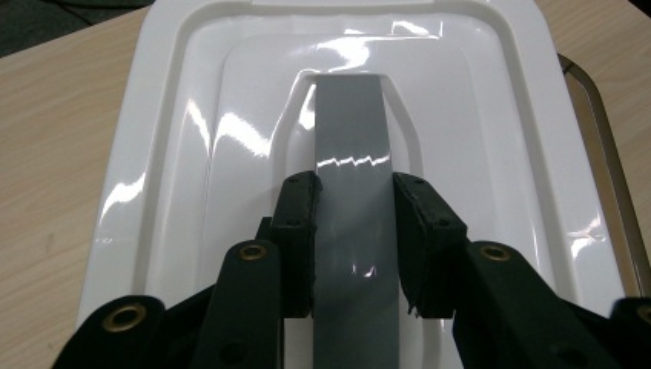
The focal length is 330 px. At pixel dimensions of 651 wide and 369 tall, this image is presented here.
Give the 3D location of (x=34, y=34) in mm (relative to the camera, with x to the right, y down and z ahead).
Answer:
(-1008, -520, 1151)

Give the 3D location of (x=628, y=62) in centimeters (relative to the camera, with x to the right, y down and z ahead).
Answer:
(35.8, -14.3, 38.8)

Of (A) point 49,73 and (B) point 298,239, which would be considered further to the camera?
(A) point 49,73

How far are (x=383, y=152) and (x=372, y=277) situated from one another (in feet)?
0.121

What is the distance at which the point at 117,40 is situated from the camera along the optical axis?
0.359 metres

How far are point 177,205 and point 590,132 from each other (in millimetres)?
406

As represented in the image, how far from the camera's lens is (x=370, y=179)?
0.098m

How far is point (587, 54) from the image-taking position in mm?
389

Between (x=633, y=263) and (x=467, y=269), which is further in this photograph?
(x=633, y=263)

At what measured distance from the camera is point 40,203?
285 millimetres

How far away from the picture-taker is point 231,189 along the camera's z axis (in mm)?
123

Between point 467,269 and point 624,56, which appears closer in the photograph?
point 467,269

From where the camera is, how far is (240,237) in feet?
0.377

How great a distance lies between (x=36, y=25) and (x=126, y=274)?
5.090 ft

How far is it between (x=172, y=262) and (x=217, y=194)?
0.027 m

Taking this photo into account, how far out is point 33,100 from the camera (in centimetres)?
32.4

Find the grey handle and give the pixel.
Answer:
(352,145)

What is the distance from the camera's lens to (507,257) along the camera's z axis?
0.063 meters
